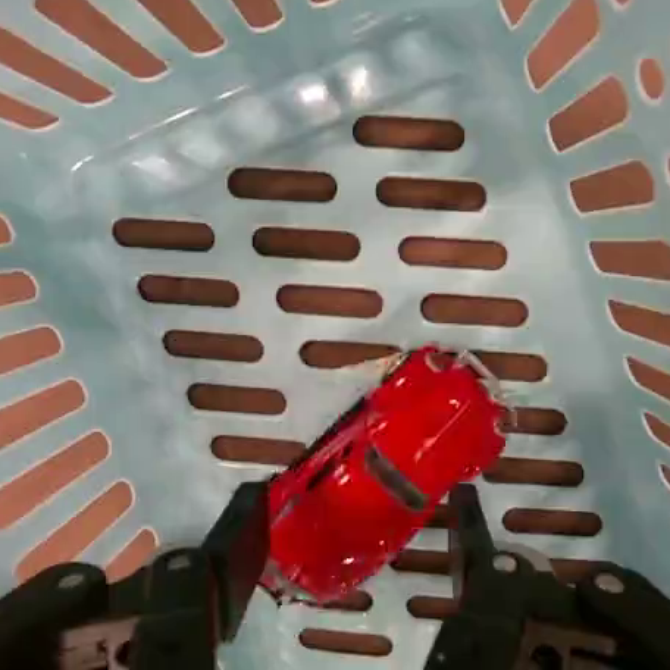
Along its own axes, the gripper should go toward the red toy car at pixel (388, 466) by 0.7 cm right and 0.6 cm up.
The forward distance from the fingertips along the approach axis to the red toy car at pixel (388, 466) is 1.7 cm.
